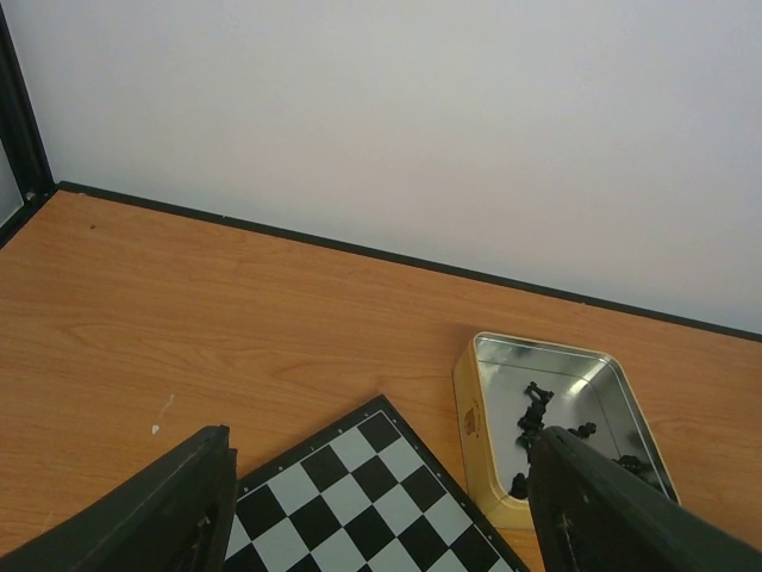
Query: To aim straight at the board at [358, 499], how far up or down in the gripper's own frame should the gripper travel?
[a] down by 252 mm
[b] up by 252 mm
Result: a
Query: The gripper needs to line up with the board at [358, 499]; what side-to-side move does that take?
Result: left by 19 mm
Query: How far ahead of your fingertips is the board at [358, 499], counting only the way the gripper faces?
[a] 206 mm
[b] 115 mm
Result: a
